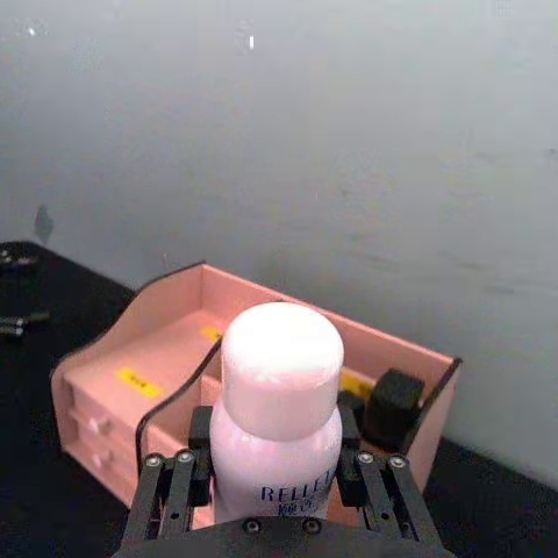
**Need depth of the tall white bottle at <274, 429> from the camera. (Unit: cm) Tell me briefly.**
The tall white bottle at <274, 429> sits 11.8 centimeters from the camera.

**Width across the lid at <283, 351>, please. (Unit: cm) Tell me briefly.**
The true width of the lid at <283, 351> is 3.0 centimeters.

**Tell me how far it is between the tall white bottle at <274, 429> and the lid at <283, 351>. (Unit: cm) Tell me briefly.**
From the tall white bottle at <274, 429> to the lid at <283, 351> it is 2.2 centimeters.

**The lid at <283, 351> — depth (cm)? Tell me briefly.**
The lid at <283, 351> lies at roughly 11.4 centimeters from the camera.

